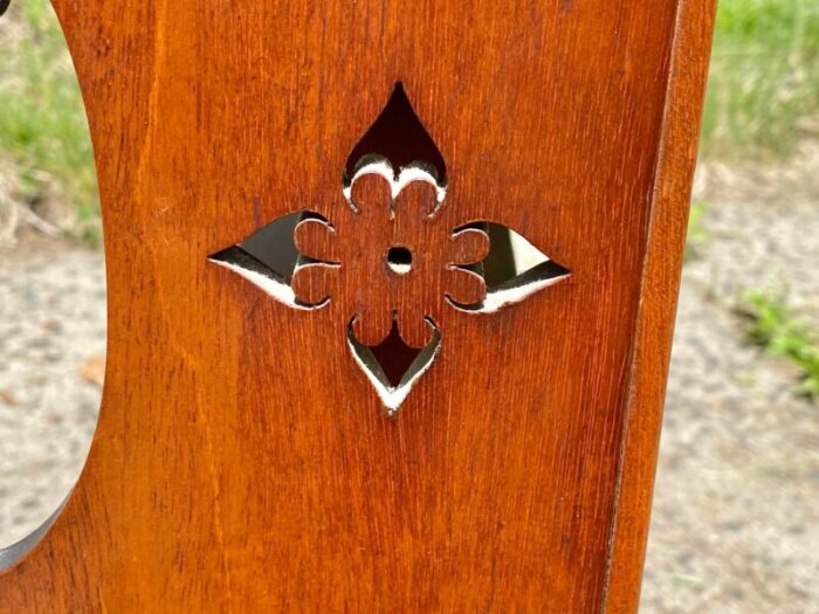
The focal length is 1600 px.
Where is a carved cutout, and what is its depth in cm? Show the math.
Position in the image: (393, 255)
Opposite edges: (214, 255), (565, 273)
Span in the image = sqrt((565 - 214)^2 + (273 - 255)^2) = 351 px
Actual span: about 10.5 cm
Distance = focal length * actual span / span in the image = 1600 * 10.5 / 351 = 47.9 cm
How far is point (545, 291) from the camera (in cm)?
48.3
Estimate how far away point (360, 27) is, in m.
0.457
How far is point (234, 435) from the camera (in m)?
0.498
